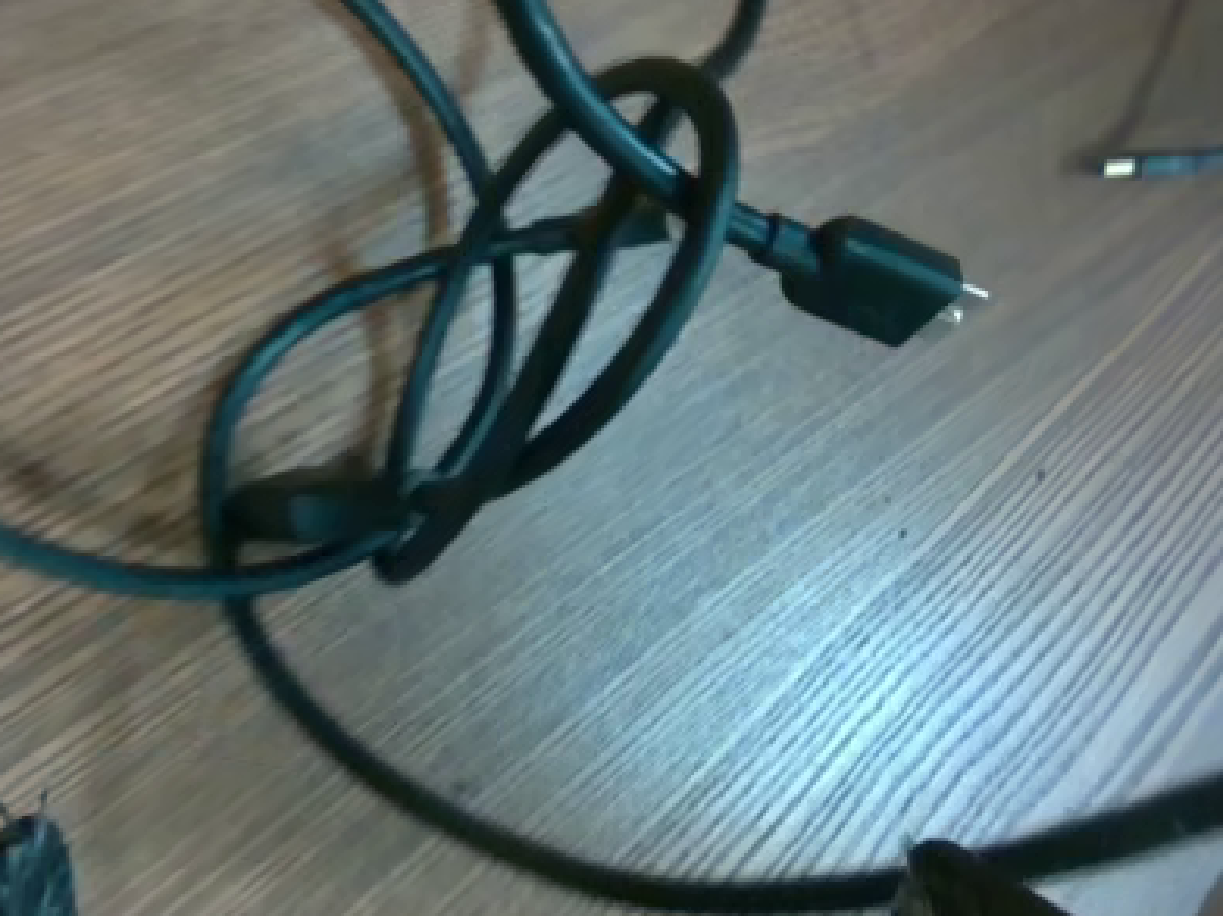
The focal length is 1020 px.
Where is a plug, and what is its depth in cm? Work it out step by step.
Pixel: (867, 279)
Edge pixels: (851, 330), (893, 233)
Size in pixels = sqrt((893 - 851)^2 + (330 - 233)^2) = 106 px
Actual size: about 1.5 cm
Depth = focal length * actual size / size in pixels = 1020 * 1.5 / 106 = 14.4 cm
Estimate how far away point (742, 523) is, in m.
0.27
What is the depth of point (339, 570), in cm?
20.1
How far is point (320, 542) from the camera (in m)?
0.20
